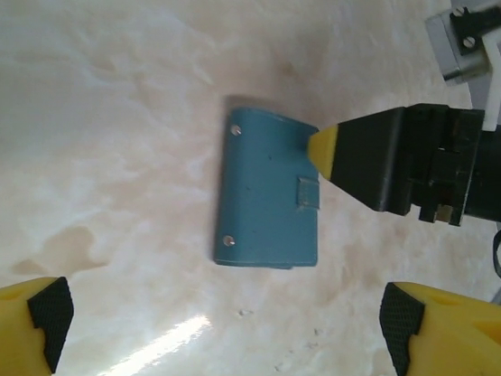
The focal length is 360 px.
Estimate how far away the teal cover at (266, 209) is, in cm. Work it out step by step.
Actual size ≈ 10.4 cm
Endpoints: (264, 266), (271, 113)
Size in the image = √((271 − 264)² + (266 − 113)²) = 153 px
Distance = focal length × actual size / size in the image = 360 × 10.4 / 153 = 24.5 cm
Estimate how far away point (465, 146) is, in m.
0.176
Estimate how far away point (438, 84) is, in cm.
46.2
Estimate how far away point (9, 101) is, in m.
0.174
